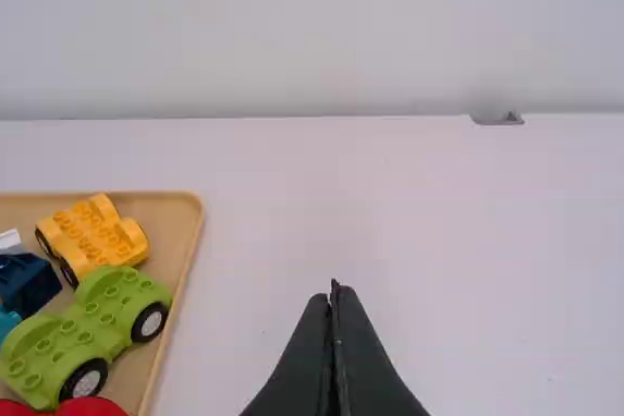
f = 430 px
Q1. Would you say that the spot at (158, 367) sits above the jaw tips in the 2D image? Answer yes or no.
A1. No.

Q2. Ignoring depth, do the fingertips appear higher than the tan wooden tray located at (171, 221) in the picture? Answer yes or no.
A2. No.

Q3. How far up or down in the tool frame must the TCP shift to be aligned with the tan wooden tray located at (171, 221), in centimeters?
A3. It's 14.9 centimeters down.

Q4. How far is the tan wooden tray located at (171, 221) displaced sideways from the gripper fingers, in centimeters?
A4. Approximately 14.6 centimeters left.

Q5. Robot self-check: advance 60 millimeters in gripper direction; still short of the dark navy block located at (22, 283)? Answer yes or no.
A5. yes

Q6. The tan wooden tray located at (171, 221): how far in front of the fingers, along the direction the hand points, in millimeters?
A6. It's 252 millimeters.

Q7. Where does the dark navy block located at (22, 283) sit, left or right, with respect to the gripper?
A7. Left!

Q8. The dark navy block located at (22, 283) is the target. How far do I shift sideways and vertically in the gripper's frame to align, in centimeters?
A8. Move 21.2 centimeters left and 13.1 centimeters down.

